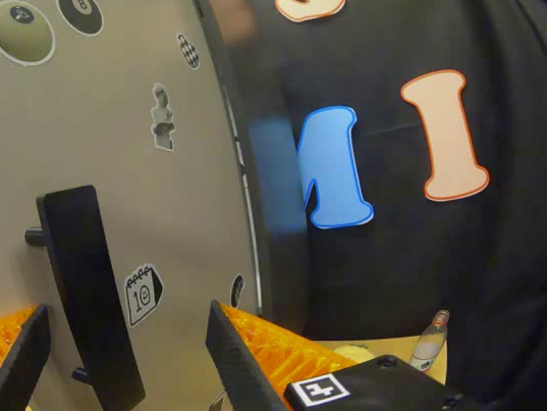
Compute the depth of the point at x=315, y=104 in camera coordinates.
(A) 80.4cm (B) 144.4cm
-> A
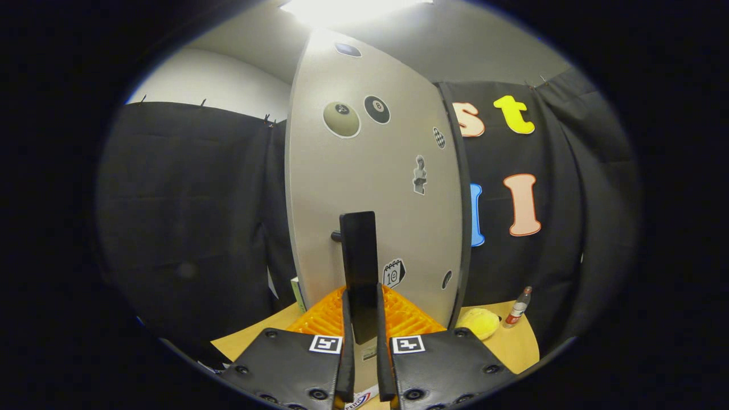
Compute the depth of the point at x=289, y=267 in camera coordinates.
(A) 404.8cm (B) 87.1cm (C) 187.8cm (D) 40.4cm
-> B
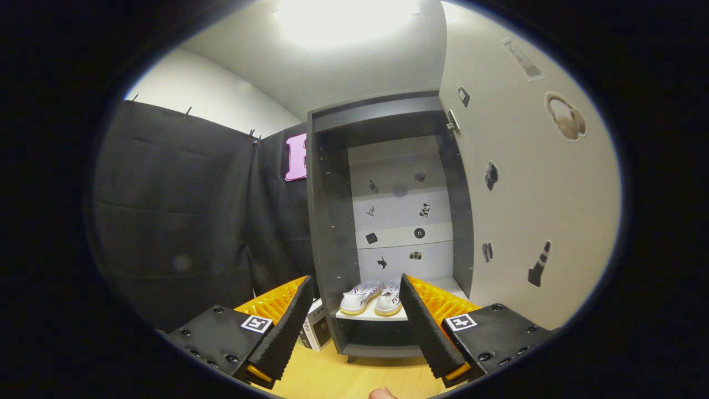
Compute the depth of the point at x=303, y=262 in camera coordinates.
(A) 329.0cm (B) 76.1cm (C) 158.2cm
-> B
